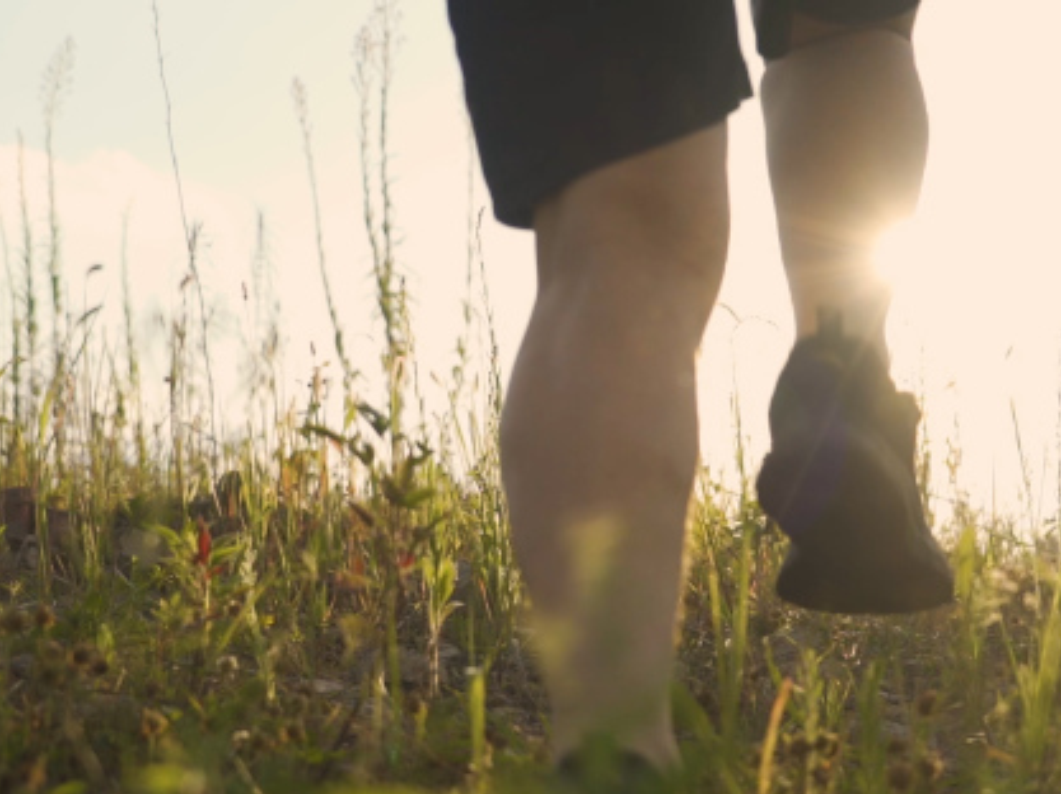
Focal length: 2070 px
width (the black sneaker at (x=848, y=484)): 0.1 metres
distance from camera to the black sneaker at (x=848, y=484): 1.4 metres
